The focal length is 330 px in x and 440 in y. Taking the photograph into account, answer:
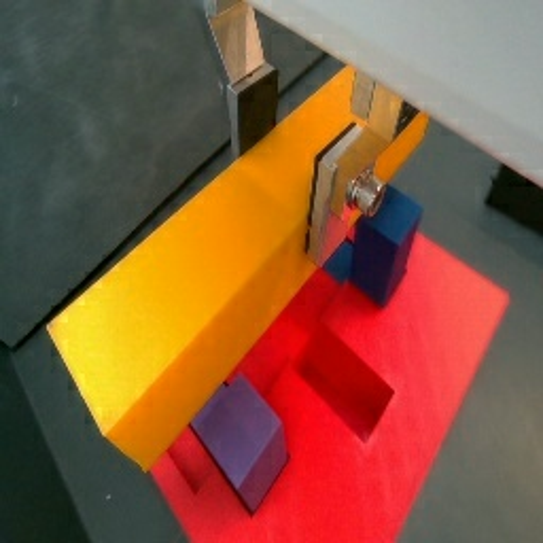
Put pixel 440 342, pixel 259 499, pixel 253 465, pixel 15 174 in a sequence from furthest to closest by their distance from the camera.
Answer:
1. pixel 15 174
2. pixel 440 342
3. pixel 259 499
4. pixel 253 465

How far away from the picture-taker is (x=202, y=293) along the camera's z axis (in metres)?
0.122

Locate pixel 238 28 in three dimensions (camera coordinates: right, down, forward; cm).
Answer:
(-1.1, -7.6, 13.6)

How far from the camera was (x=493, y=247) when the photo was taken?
318mm

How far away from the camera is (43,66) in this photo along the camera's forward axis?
1.080 ft

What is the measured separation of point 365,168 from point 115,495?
0.253 meters

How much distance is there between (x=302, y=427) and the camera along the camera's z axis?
209mm

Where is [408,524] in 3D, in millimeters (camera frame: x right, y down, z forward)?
(98, 129, 225)

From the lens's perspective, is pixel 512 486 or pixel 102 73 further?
pixel 102 73

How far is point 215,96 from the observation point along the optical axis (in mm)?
417

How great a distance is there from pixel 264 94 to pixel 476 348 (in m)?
0.186

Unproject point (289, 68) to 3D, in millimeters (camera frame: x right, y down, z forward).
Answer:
(34, -215, 463)

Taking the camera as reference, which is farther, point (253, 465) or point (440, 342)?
point (440, 342)

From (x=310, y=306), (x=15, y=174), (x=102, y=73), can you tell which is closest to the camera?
(x=310, y=306)

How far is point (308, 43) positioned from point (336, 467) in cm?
43.9

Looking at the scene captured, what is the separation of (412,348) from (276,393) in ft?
0.311

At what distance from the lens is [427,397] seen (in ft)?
0.686

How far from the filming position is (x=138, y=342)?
0.112 m

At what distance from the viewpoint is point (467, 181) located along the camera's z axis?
359 millimetres

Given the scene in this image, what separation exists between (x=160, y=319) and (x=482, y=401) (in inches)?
10.09

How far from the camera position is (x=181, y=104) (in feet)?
1.299

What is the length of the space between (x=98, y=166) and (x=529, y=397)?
1.395 ft

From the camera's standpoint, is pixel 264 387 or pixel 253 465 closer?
pixel 253 465
